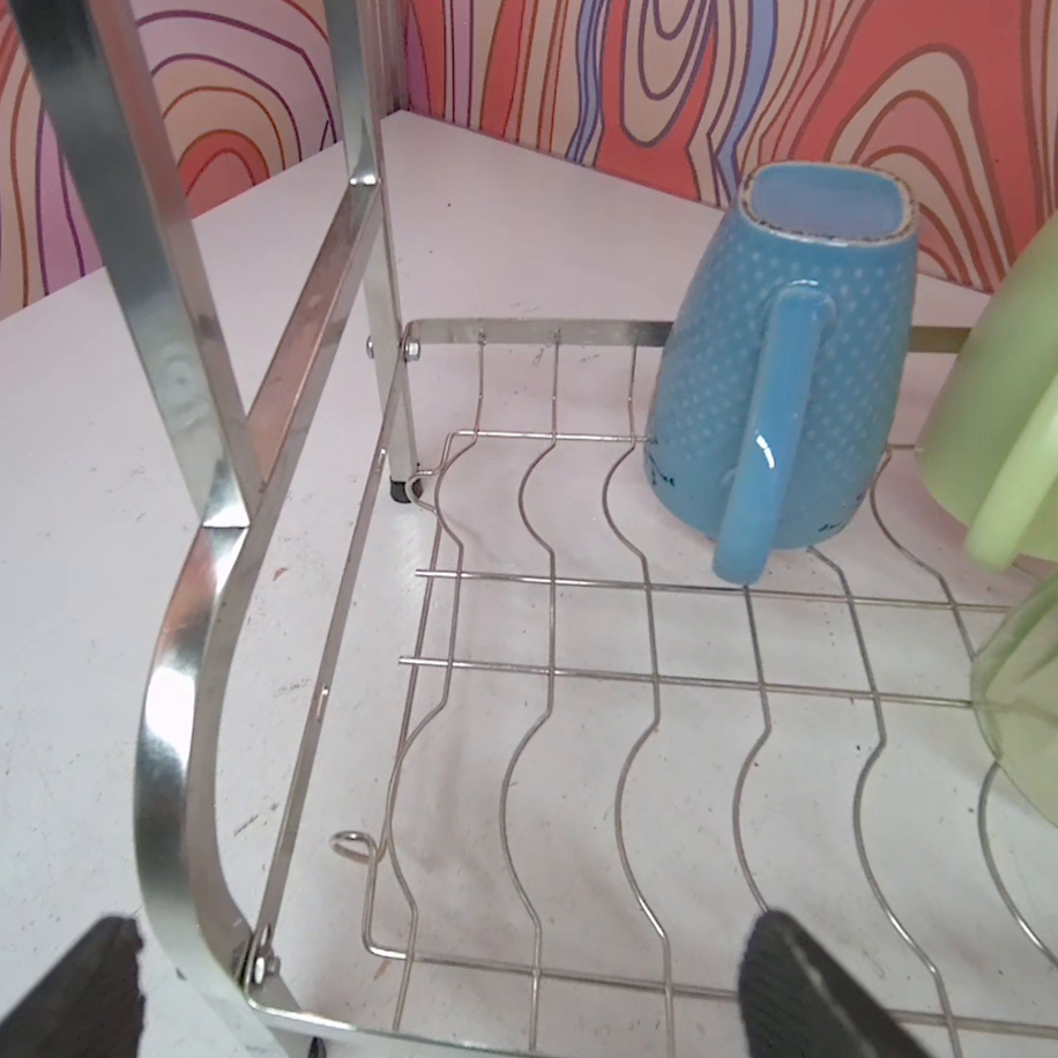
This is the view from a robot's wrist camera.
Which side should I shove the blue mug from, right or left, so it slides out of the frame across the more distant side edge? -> right
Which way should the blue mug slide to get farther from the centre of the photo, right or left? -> right
